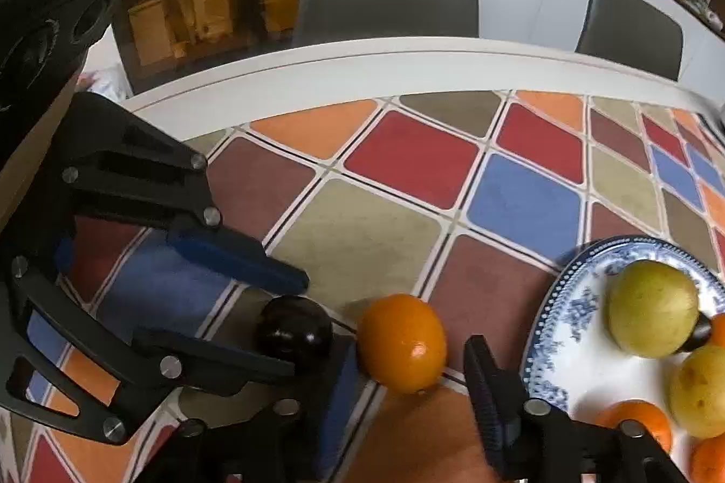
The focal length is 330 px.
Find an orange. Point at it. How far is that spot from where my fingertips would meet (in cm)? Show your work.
Where the fingertips would meet: at (413, 347), depth ≈ 12.9 cm
Orange: at (401, 332), depth ≈ 10.9 cm
Ahead = object depth − fingertip depth = 10.9 − 12.9 = -2.0 cm
Right of the fingertips ≈ -0.4 cm
Down from the fingertips ≈ -1.1 cm
Straight-line distance = √(ahead² + right² + down²) = √((-2.0)² + (-0.4)² + (-1.1)²) = 2.3 cm
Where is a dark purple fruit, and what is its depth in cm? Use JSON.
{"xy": [293, 328], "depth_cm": 10.8}
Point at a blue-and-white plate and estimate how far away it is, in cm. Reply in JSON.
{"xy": [574, 367], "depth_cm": 12.8}
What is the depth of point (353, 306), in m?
0.14
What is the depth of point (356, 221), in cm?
16.4
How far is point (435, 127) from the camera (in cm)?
21.3
